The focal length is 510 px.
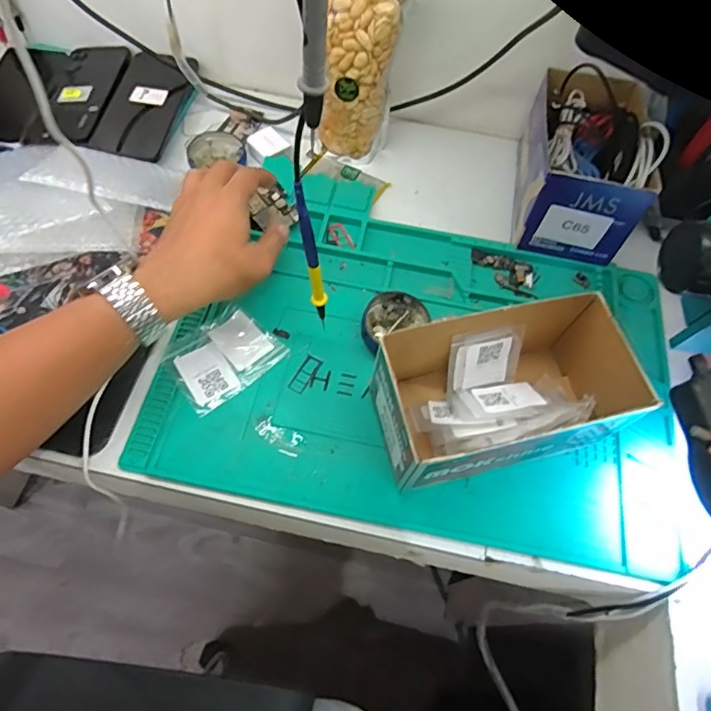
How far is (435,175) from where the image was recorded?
23.06 inches

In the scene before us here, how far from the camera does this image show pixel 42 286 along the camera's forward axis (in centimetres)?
47.5

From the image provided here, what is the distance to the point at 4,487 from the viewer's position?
1091mm

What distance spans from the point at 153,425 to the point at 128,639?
2.722 ft

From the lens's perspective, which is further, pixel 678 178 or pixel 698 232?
pixel 678 178

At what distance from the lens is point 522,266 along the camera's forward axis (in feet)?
1.710

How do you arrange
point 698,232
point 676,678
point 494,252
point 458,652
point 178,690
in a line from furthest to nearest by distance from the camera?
point 458,652 > point 494,252 > point 178,690 > point 676,678 > point 698,232

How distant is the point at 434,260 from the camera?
516 millimetres

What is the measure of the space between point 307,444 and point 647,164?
39.2 cm

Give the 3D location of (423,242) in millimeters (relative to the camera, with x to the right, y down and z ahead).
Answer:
(70, -118, 527)

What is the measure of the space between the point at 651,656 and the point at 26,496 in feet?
3.917

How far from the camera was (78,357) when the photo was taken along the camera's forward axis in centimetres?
34.9

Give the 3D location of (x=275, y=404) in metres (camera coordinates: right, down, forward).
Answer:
(-0.069, 0.042, 0.436)

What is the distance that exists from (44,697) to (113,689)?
2.15 inches

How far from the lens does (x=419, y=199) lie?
1.862ft

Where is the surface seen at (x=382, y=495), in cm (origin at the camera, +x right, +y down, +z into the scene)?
(2.1, 11.1, 40.1)

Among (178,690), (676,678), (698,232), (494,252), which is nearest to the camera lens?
(698,232)

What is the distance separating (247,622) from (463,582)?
1.500 ft

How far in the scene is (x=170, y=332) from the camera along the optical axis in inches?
18.02

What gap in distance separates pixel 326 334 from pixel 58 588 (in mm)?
971

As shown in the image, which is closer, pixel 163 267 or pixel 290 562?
pixel 163 267

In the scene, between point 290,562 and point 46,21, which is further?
point 290,562

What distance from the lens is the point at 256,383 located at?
0.442 meters
